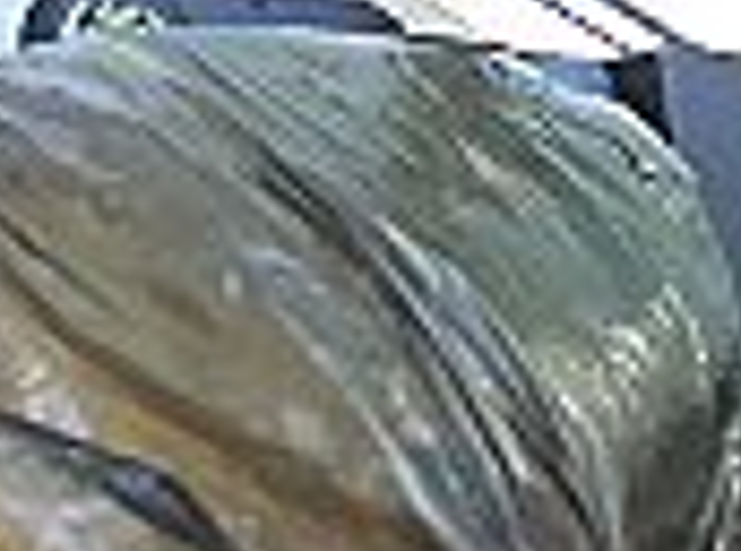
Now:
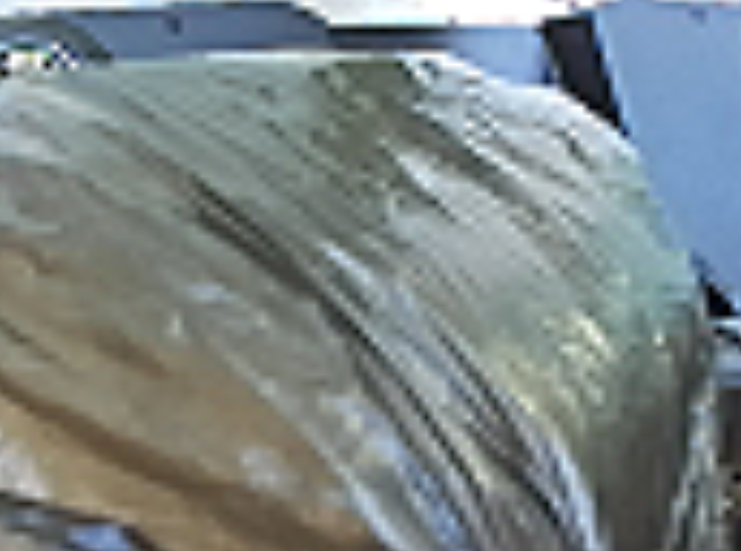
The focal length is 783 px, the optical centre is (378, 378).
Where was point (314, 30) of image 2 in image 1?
[389, 28]
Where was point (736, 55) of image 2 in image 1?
out of view
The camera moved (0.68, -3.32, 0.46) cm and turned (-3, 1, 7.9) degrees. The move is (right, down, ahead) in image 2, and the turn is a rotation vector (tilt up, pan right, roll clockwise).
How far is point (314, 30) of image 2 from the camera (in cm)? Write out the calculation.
In image 1: (389, 28)
Lens distortion: small
Corrected for the turn = (389, 28) rotated by (3, -1, -7.9) degrees = (323, -20)
Parallax in y = -20 - 30 = -50 px
Pixels from centre = -20 - 378 = -398 px
Depth = (focal length * move down - pixels from centre * move ahead) / parallax = (783 * (-3.32) - (-398) * 0.46) / (-50) = (-2599.56 - (-183.08)) / (-50) = -2416.48 / (-50) = 48.3 cm
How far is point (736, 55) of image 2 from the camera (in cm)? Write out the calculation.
In image 1: out of view, so can't triangulate
Estimated depth ~ 58.8 cm
